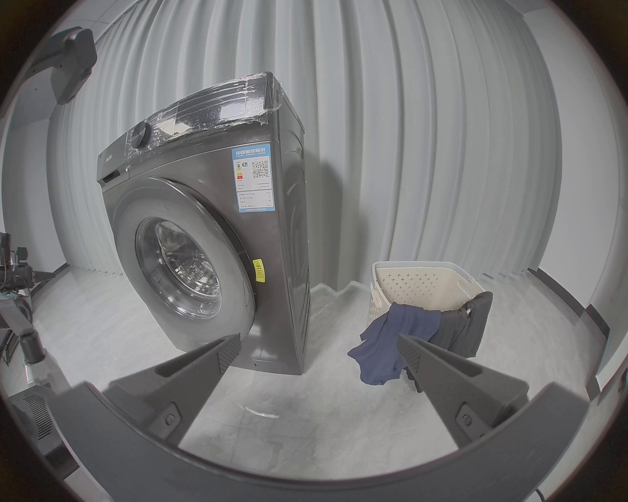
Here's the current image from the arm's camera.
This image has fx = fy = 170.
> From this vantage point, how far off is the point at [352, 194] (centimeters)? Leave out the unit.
78.0
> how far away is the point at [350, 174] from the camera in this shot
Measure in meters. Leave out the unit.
0.722
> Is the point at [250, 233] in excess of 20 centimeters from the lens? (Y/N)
Y
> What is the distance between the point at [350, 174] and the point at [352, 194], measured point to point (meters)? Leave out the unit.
0.100
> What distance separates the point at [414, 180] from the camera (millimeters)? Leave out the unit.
729
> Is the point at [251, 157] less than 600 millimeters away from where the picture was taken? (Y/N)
Y
